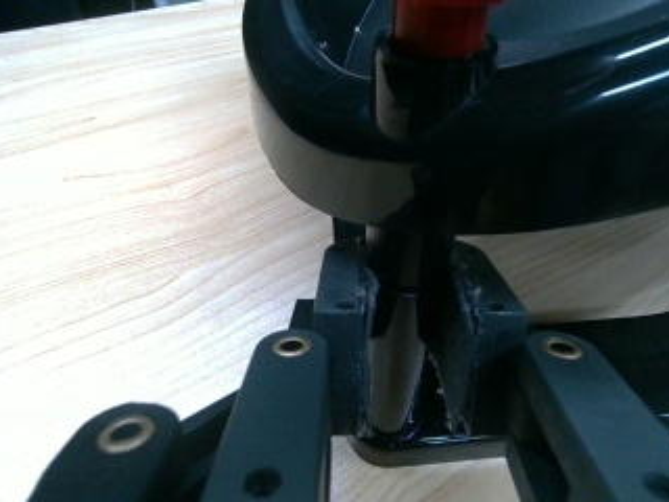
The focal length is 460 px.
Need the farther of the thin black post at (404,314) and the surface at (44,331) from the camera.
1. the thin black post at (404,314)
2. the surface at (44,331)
2

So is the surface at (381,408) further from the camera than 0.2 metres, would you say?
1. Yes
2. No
2

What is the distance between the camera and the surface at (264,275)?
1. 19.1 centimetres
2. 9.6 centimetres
1

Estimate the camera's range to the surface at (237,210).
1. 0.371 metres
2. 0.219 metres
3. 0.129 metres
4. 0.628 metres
2

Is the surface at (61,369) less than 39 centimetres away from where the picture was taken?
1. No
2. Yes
2

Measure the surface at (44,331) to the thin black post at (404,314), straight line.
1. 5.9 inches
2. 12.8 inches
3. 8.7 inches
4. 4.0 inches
1

